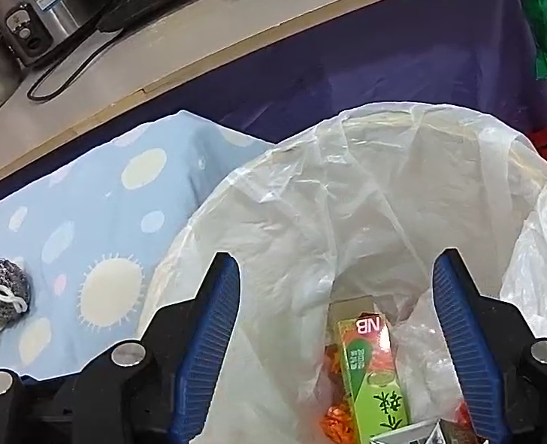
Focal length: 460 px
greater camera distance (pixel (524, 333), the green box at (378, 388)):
the green box at (378, 388)
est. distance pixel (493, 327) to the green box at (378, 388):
28.7 centimeters
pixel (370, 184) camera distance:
31.7 centimeters
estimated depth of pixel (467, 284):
9.9 centimeters
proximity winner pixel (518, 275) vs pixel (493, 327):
pixel (493, 327)
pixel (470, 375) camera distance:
8.4 centimeters
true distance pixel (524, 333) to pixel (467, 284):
2.0 centimeters
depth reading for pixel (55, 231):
43.7 centimeters
